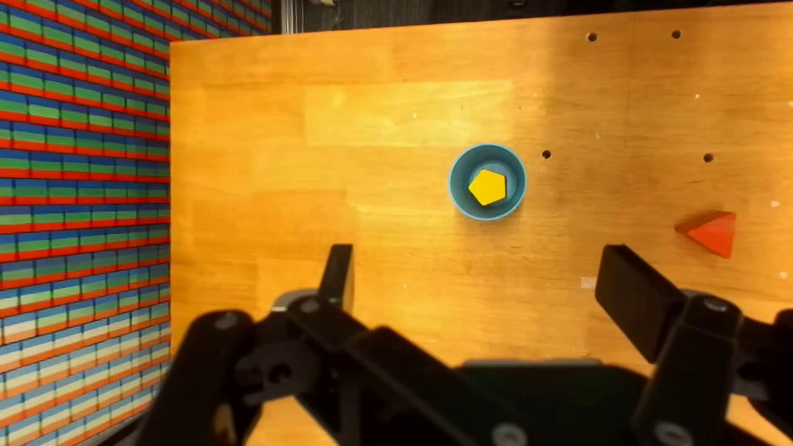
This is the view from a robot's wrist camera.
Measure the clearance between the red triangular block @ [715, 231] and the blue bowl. 16cm
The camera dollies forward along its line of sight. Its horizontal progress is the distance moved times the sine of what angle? 17°
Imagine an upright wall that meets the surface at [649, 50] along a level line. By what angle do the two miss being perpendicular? 0°
